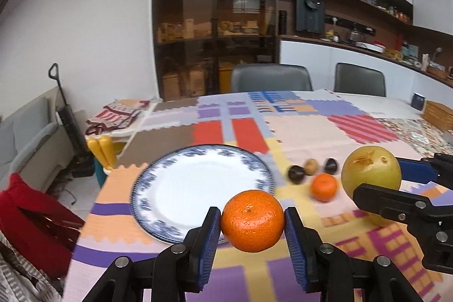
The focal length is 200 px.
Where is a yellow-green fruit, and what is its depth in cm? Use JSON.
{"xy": [370, 174], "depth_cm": 12.0}
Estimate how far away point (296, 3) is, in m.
1.212
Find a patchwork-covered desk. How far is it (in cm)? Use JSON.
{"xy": [238, 296], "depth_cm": 16.3}
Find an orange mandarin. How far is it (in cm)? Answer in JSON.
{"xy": [253, 220], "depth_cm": 10.7}
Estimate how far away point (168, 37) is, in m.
1.072
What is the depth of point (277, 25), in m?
1.104
